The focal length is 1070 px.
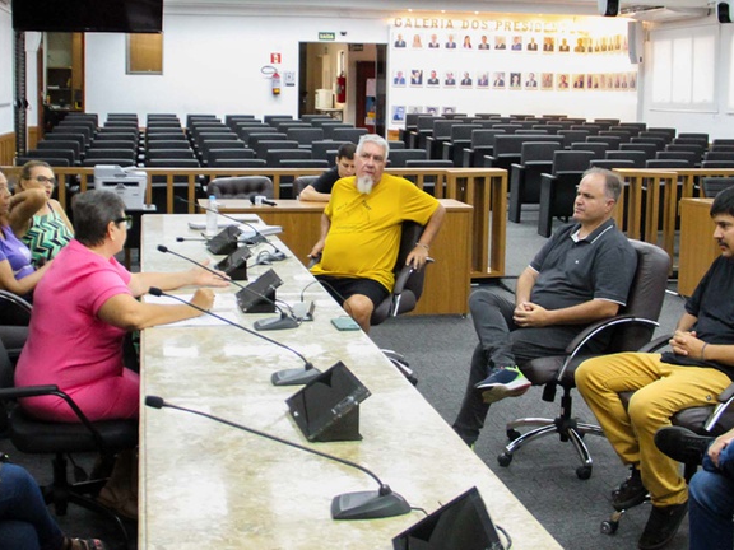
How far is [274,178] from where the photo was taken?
8375 millimetres

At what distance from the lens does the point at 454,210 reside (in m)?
7.17

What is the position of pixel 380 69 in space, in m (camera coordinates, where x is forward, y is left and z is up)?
(23.17, -0.29, 4.47)

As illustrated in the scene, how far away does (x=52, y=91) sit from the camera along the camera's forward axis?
2237cm

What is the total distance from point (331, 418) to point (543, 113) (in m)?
21.8

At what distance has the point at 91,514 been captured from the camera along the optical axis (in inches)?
148

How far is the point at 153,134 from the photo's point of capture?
49.1 feet

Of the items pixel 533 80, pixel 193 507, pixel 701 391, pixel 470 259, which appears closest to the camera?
pixel 193 507

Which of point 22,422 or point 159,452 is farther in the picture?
point 22,422

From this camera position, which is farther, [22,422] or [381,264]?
[381,264]

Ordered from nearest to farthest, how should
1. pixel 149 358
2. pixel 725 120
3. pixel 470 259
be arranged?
1. pixel 149 358
2. pixel 470 259
3. pixel 725 120

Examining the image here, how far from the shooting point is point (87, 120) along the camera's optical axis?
17918 mm

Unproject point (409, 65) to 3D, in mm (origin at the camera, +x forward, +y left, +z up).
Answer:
(22420, -896, 4404)

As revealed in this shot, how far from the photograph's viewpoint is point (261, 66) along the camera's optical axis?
22093mm

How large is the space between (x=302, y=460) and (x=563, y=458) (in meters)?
2.48

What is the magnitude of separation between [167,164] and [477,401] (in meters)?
6.92

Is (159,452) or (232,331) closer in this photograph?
(159,452)

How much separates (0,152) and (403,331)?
29.9 ft

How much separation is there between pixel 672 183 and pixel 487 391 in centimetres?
514

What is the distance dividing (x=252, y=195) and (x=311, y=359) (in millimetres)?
4195

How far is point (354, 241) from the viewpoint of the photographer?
5.40 meters

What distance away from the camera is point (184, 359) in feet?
10.1

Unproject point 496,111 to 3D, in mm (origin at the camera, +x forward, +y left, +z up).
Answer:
(23266, -2812, 3562)
